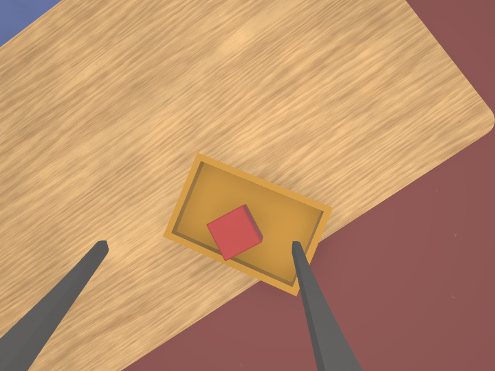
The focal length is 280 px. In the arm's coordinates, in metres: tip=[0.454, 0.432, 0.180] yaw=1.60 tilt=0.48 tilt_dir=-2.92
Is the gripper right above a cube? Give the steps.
Cube: pixel (235, 232)
Going straight down, the gripper lands at: (236, 220)
Offset right in the image ≈ 0.000 m
Offset up in the image ≈ -0.010 m
Image right, in the arm's axes = (cos(yaw), sin(yaw)) = (cos(1.60), sin(1.60)) = (-0.029, 1.000)
Image up, in the arm's axes = (-sin(yaw), cos(yaw)) = (-1.000, -0.029)
Move = offset right × image right + offset up × image up = 0.000 × (-0.029, 1.000) + (-0.010) × (-1.000, -0.029) = (0.010, 0.000) m
Goal = tip + move = (0.454, 0.432) + (0.010, 0.000) = (0.464, 0.432) m
Length of the move = √(0.010² + 0.000²) = 0.010 m
Lined up (within 0.02 m)? 0.010 < 0.02, so yes
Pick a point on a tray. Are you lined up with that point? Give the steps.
Tray: pixel (267, 211)
Going straight down, the gripper lands at: (236, 220)
Offset right in the image ≈ 0.025 m
Offset up in the image ≈ 0.006 m
Image right, in the arm's axes = (cos(yaw), sin(yaw)) = (cos(1.60), sin(1.60)) = (-0.029, 1.000)
Image up, in the arm's axes = (-sin(yaw), cos(yaw)) = (-1.000, -0.029)
Move = offset right × image right + offset up × image up = 0.025 × (-0.029, 1.000) + 0.006 × (-1.000, -0.029) = (-0.007, 0.025) m
Goal = tip + move = (0.454, 0.432) + (-0.007, 0.025) = (0.447, 0.457) m
Length of the move = √((-0.007)² + 0.025²) = 0.026 m
Lined up (within 0.02 m)? 0.026 ≥ 0.02, so no
